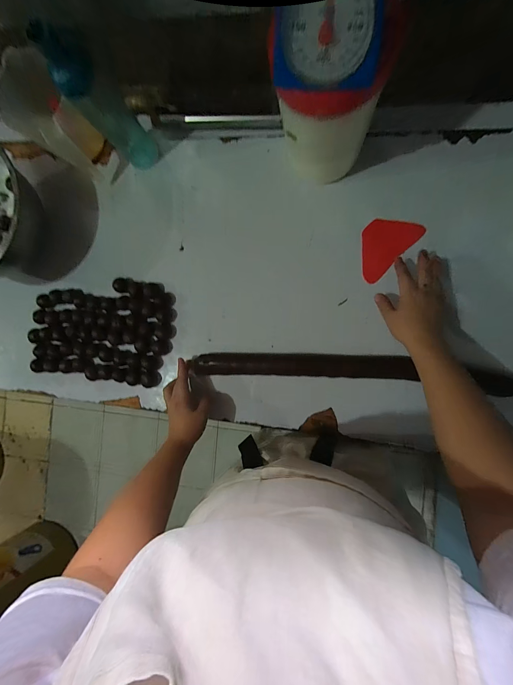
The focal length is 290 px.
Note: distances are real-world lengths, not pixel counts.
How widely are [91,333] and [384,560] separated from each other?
2.196ft

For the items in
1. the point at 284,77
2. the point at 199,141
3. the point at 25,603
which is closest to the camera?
the point at 25,603

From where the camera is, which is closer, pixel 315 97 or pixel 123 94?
pixel 315 97

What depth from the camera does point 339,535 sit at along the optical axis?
0.232 meters

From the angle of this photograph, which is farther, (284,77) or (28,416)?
(28,416)

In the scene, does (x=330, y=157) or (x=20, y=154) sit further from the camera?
(x=20, y=154)

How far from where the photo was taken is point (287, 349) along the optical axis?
592 millimetres

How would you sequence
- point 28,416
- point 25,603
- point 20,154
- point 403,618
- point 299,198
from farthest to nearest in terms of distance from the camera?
point 28,416 > point 20,154 > point 299,198 > point 25,603 > point 403,618

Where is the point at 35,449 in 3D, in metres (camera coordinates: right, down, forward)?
(-1.140, 0.549, 1.485)

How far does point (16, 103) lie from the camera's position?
593mm

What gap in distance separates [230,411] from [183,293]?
278 mm

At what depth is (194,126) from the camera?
62.8cm

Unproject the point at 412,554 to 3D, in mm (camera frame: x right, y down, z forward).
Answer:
(114, 156, 212)

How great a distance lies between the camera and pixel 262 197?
60.3 centimetres

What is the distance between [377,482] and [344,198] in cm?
51.0

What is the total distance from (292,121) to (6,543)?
1903 mm

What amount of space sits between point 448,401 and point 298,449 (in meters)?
0.223

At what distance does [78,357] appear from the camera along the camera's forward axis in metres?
0.652

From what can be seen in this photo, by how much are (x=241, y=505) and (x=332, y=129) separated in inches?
22.51

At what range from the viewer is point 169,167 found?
2.138ft

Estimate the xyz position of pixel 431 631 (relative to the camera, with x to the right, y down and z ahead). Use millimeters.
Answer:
(101, 167, 167)

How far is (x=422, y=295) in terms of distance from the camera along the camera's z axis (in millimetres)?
470

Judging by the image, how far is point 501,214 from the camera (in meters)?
0.516
